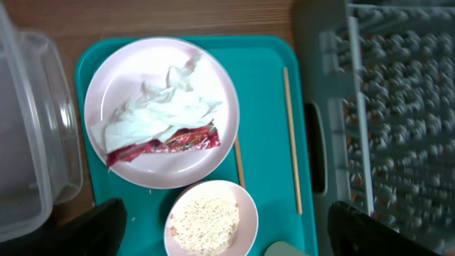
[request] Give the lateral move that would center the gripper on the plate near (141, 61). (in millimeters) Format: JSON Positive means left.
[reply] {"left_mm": 107}
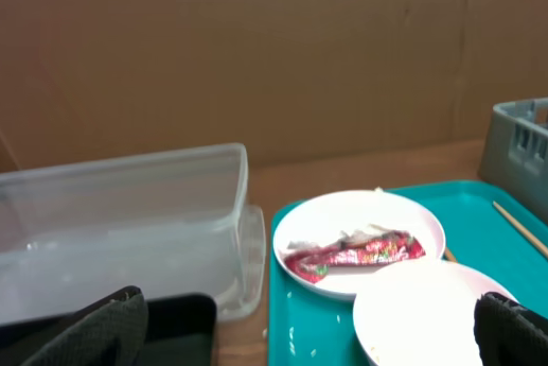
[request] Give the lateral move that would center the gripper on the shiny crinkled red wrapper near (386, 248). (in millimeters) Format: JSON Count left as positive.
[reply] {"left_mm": -74}
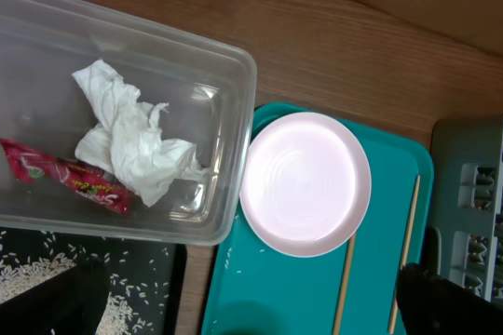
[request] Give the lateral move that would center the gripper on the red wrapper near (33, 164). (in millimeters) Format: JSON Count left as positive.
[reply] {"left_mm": 223}
